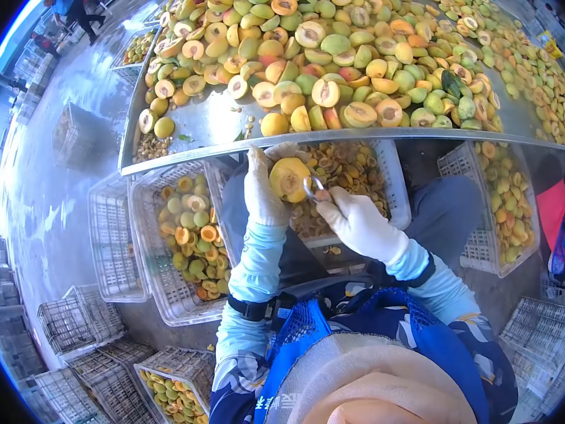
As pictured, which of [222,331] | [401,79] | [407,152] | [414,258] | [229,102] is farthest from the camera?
[407,152]

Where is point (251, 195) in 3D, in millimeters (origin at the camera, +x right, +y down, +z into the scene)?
(-42, -21, 287)

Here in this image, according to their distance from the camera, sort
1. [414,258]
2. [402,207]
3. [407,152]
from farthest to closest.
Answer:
[407,152], [402,207], [414,258]

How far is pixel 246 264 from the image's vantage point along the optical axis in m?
0.32

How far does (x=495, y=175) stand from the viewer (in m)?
0.47

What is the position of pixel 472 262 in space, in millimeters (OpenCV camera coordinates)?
(737, 210, 588)

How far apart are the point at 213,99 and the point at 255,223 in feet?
1.27

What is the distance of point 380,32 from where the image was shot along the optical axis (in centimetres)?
36.2

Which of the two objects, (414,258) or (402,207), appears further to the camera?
(402,207)

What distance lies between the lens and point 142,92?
19.65 inches

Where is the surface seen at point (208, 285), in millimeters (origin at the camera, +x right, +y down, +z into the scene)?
(-292, 290, 790)

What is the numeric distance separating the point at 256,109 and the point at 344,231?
0.35 meters

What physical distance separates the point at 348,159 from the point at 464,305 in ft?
1.79

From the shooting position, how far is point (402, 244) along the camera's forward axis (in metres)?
0.26

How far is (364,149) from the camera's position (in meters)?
0.67

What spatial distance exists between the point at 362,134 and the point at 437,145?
634 millimetres

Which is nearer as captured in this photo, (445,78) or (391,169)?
(445,78)

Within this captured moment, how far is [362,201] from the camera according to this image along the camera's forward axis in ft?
0.88

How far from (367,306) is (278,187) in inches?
9.46

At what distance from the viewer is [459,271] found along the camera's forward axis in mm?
658

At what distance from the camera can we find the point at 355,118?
0.35 m

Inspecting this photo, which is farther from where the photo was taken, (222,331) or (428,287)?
(222,331)

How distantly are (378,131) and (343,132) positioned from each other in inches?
2.80
